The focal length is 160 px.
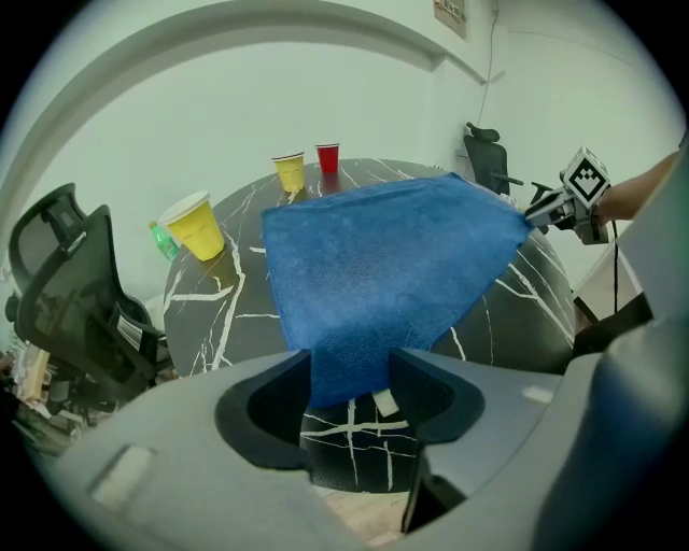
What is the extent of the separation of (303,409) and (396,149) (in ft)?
4.52

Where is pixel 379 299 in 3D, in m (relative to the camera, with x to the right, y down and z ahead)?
(0.029, 0.025, 0.144)

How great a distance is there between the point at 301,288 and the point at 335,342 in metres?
0.06

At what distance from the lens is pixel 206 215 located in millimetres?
168

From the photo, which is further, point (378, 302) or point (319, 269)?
point (319, 269)

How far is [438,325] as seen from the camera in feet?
0.41

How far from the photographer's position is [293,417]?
0.07 m

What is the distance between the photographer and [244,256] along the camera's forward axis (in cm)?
19.2

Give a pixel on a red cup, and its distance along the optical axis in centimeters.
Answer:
[326, 157], 40.4 centimeters

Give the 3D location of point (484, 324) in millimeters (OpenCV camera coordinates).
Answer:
(127, 49, 120)

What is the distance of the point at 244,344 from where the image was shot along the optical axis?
116 millimetres

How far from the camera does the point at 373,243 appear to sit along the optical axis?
0.20 m

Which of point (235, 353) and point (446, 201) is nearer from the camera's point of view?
point (235, 353)

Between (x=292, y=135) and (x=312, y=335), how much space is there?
3.071 ft

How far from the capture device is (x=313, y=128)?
26.48 inches

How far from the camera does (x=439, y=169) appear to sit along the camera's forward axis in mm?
497

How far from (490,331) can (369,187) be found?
0.33 meters
